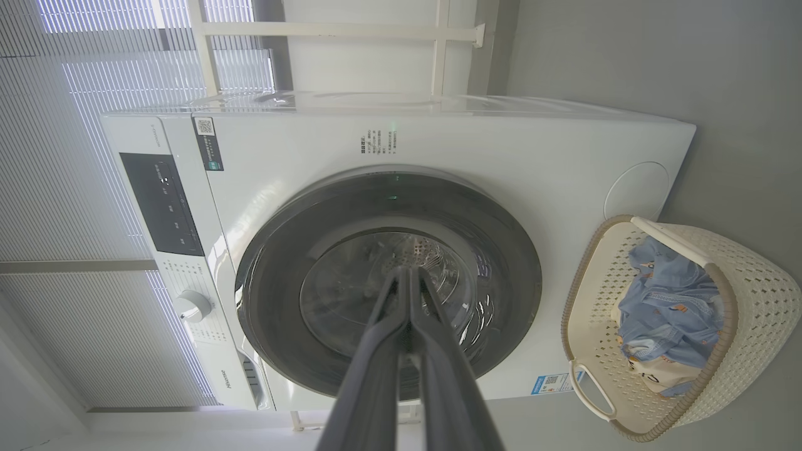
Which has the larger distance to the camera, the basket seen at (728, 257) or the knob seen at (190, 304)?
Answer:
the knob
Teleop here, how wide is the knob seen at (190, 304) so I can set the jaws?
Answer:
56 millimetres
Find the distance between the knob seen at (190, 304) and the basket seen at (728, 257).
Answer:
732 millimetres
